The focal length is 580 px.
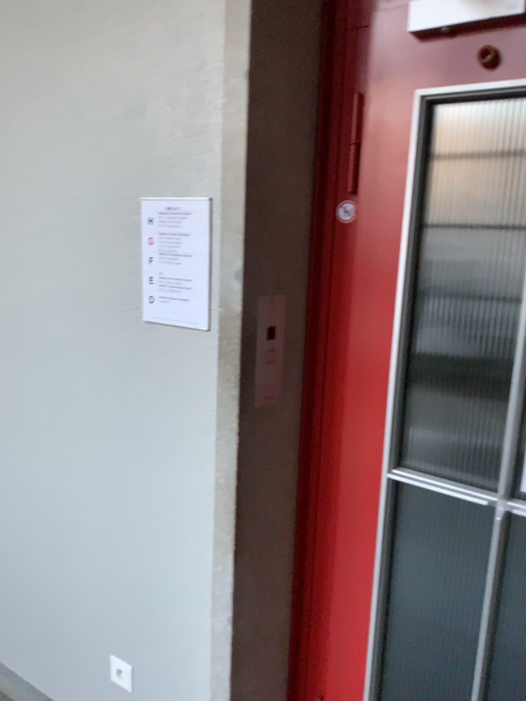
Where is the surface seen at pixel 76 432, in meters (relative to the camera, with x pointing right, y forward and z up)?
(-0.55, 1.70, -0.26)

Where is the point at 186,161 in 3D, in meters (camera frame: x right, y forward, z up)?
(-0.17, 1.33, 0.42)

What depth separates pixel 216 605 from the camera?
55.4 inches

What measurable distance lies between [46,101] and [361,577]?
1528 millimetres

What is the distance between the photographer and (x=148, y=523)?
1576mm

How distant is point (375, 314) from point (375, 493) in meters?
0.45

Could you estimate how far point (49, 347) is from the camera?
1.72 m

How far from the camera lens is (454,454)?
148 inches

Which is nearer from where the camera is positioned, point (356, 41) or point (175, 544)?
point (356, 41)

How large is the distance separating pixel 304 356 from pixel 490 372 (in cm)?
255

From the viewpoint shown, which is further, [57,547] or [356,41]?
[57,547]

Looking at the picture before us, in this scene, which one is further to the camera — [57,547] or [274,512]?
[57,547]

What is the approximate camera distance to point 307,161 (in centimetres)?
134

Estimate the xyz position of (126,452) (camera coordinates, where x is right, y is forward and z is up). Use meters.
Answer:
(-0.37, 1.59, -0.30)

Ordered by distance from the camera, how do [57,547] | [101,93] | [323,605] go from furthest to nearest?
[57,547] > [323,605] > [101,93]

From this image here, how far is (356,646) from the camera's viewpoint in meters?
1.53

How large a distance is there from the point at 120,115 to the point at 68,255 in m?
0.41

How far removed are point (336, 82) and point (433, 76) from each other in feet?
0.71

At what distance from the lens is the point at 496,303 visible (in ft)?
11.7

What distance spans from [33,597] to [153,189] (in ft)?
4.77

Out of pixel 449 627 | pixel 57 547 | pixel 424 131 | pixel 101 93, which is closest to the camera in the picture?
pixel 424 131

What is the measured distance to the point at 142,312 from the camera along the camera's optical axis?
4.82 ft

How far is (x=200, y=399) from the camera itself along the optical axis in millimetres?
1407
